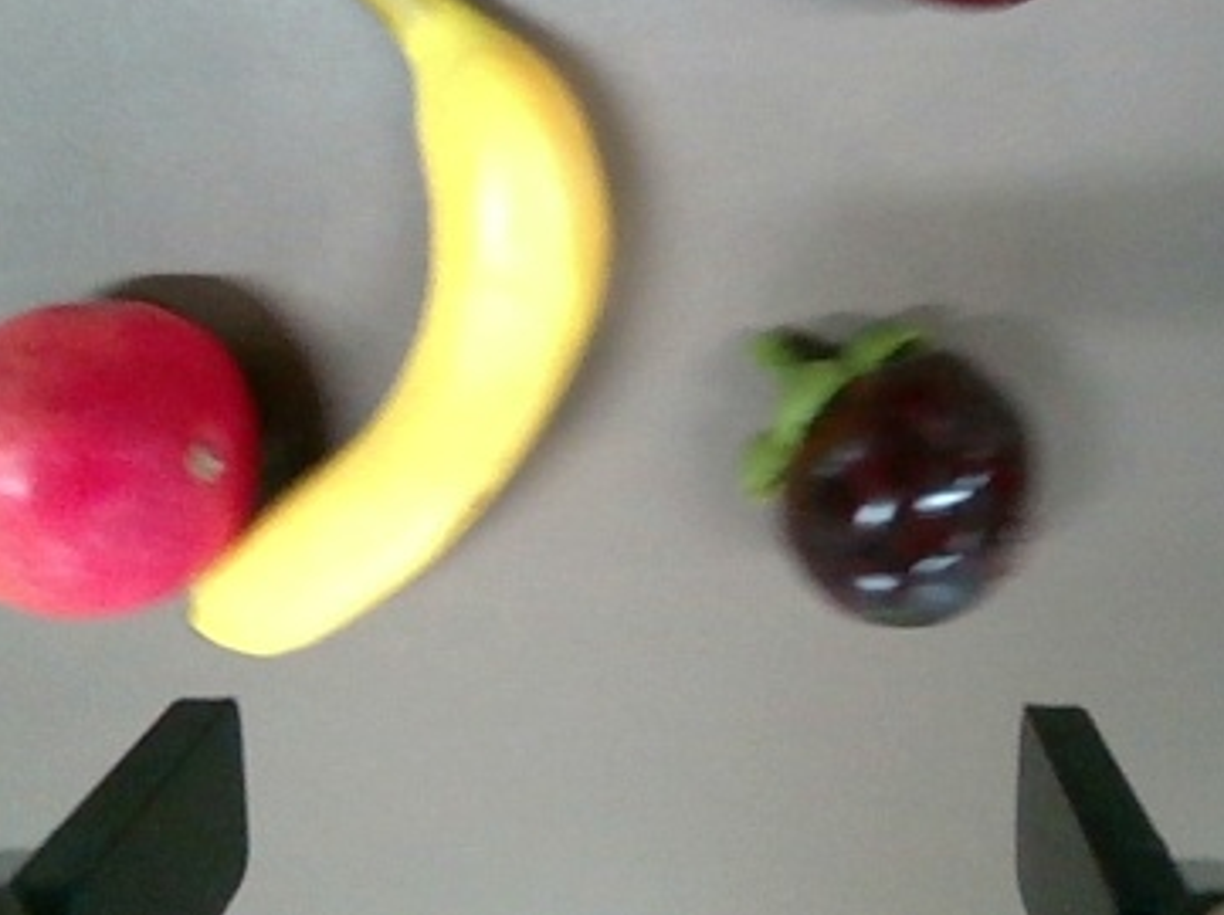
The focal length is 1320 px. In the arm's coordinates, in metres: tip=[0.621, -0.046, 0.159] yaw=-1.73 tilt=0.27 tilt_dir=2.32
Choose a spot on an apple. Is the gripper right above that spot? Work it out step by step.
Apple: pixel (79, 455)
Going straight down, the gripper lands at: (779, 341)
Offset right in the image ≈ -0.150 m
Offset up in the image ≈ -0.014 m
Image right, in the arm's axes = (cos(yaw), sin(yaw)) = (cos(-1.73), sin(-1.73)) = (-0.159, -0.987)
Image up, in the arm's axes = (-sin(yaw), cos(yaw)) = (0.987, -0.159)
Move = offset right · image right + offset up · image up = -0.150 · (-0.159, -0.987) + (-0.014) · (0.987, -0.159) = (0.010, 0.150) m
New position = tip + move = (0.621, -0.046) + (0.010, 0.150) = (0.631, 0.104) m
Distance to move = √(0.010² + 0.150²) = 0.150 m
Lined up (within 0.02 m)? 0.150 ≥ 0.02, so no
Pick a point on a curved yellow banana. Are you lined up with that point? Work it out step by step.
Curved yellow banana: pixel (337, 547)
Going straight down, the gripper lands at: (779, 341)
Offset right in the image ≈ -0.105 m
Offset up in the image ≈ -0.047 m
Image right, in the arm's axes = (cos(yaw), sin(yaw)) = (cos(-1.73), sin(-1.73)) = (-0.159, -0.987)
Image up, in the arm's axes = (-sin(yaw), cos(yaw)) = (0.987, -0.159)
Move = offset right · image right + offset up · image up = -0.105 · (-0.159, -0.987) + (-0.047) · (0.987, -0.159) = (-0.030, 0.111) m
New position = tip + move = (0.621, -0.046) + (-0.030, 0.111) = (0.591, 0.065) m
Distance to move = √((-0.030)² + 0.111²) = 0.115 m
Lined up (within 0.02 m)? 0.115 ≥ 0.02, so no
